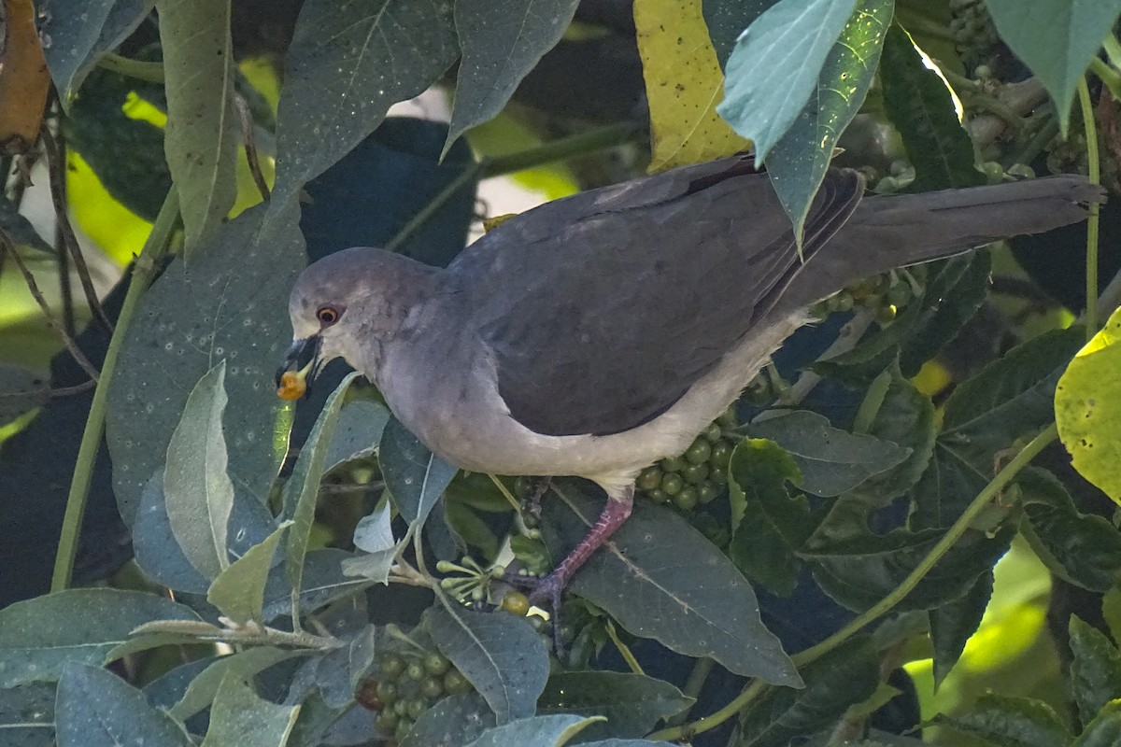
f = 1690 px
Operator: Along whichever side is longest, how long is the white-tipped dove @ <626, 315>, in m?
Robot: 0.274
Operator: What distance separates the green leaf @ <192, 347> from the camera, in m?
Robot: 0.540
Operator: Do you know how wide the white-tipped dove @ <626, 315> is, in m?
Robot: 0.108
Operator: Any idea how wide the green leaf @ <192, 347> is, in m?
Robot: 0.052
Operator: distance camera the thin stem @ <101, 393>
Give it in m.
Robot: 0.543
Operator: Give me the depth of the white-tipped dove @ <626, 315>. Give it in m.
Robot: 0.551
